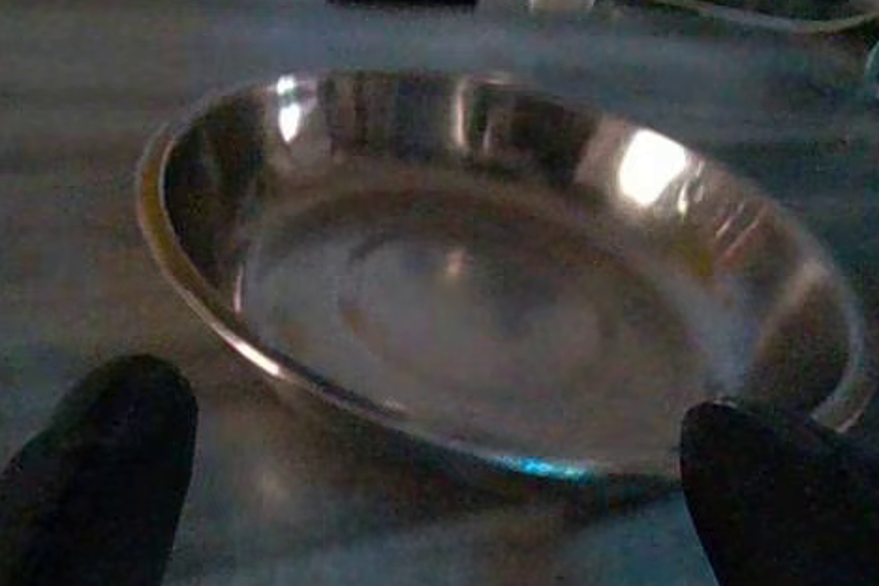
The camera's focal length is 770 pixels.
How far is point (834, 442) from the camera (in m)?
0.081
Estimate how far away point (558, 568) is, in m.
0.121
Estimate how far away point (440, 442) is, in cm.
11.4
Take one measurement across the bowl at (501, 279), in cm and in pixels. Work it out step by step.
Physical size ≈ 14.7 cm
Edge pixels: (141, 162), (866, 399)
Apparent size = √((866 - 141)² + (399 - 162)²) = 763 px
